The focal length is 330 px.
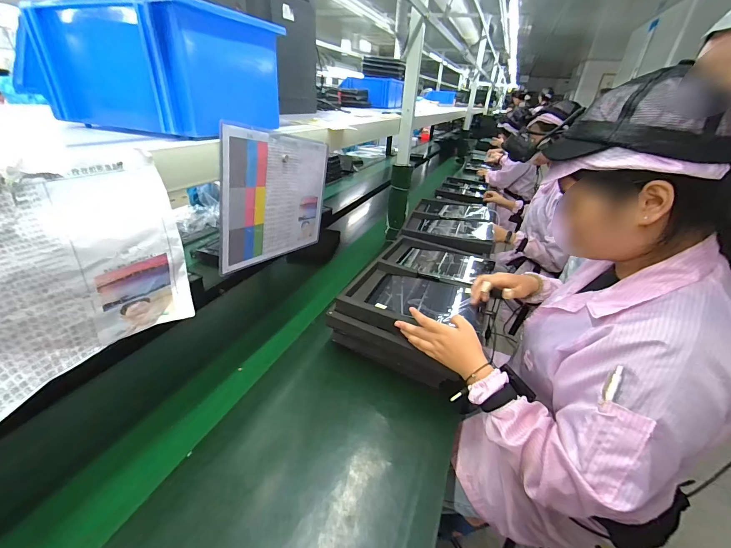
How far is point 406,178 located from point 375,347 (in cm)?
75.9

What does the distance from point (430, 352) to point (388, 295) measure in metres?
0.214

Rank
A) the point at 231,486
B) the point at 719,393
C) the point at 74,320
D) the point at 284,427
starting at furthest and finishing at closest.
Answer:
the point at 284,427, the point at 231,486, the point at 719,393, the point at 74,320

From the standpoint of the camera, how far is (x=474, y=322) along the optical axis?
0.721m

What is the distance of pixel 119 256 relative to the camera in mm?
336

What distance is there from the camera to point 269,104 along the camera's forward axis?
509mm

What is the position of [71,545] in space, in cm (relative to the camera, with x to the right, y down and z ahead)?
(-36.9, 34.0, 40.9)

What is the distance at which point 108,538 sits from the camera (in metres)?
0.416

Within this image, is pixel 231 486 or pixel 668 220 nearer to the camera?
pixel 668 220

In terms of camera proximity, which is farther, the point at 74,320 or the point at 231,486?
the point at 231,486

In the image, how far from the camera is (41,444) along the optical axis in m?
0.518

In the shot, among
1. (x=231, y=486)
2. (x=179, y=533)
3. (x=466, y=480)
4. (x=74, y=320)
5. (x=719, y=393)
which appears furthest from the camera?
(x=466, y=480)

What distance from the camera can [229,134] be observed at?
17.40 inches

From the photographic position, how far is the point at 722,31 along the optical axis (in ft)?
2.243

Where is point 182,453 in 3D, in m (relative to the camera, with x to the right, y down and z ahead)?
(-0.295, 0.290, 0.527)

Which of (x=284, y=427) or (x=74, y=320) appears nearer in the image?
(x=74, y=320)

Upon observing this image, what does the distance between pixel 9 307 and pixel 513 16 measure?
2.687 meters

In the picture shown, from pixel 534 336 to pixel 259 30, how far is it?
0.675 meters

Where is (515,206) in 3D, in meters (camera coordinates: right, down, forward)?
(0.865, -0.390, 1.880)

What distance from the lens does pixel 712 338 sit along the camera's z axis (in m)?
0.375

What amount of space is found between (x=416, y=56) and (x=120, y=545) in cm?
128.6

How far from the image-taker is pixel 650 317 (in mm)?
424

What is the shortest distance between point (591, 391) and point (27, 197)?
0.668m
